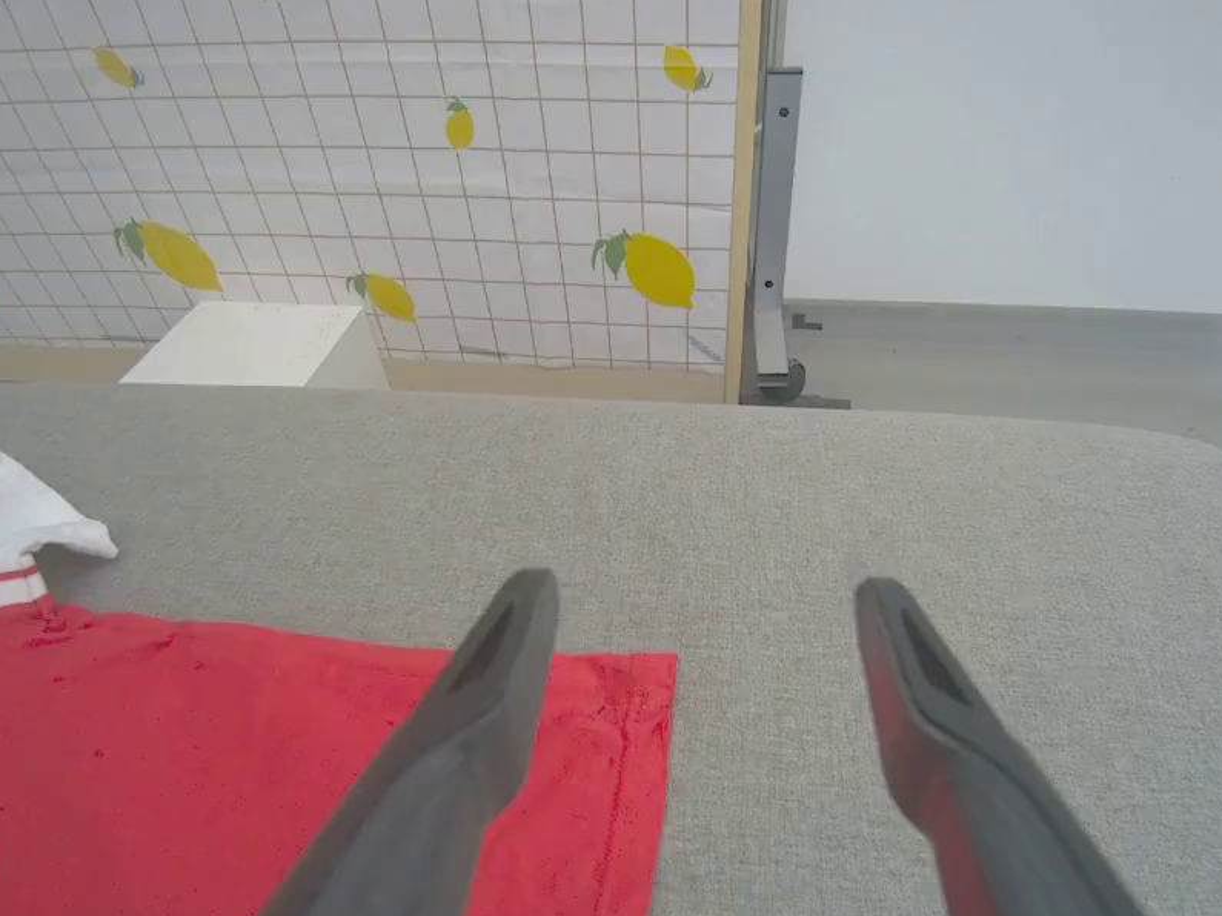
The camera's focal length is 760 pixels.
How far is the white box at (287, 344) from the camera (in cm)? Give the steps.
Actual size ≈ 25.3 cm
Edge pixels: (158, 341), (375, 347)
Size in the image = √((375 - 158)² + (347 - 341)²) = 217 px
Distance from the camera = focal length × actual size / size in the image = 760 × 25.3 / 217 = 88.6 cm
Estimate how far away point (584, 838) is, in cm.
25.3
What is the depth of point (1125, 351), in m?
1.114
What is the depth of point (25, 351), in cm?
104.4
